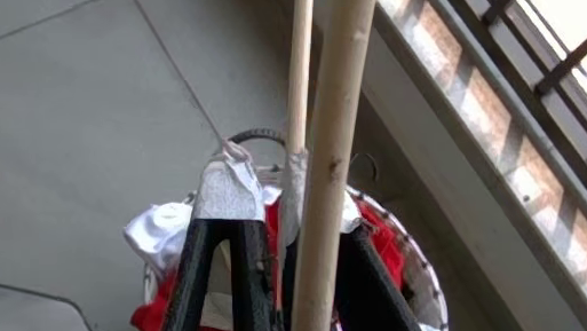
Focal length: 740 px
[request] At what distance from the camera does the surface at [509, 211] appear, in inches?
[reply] The surface at [509, 211] sits about 43.1 inches away.
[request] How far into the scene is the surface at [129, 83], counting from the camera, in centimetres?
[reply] Its depth is about 133.0 centimetres.
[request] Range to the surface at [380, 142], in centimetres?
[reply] Looks like 134.6 centimetres.
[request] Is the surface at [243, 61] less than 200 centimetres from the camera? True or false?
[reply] true
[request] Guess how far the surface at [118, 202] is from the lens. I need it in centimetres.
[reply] Depth: 124.0 centimetres.
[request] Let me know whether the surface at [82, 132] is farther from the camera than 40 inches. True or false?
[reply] true
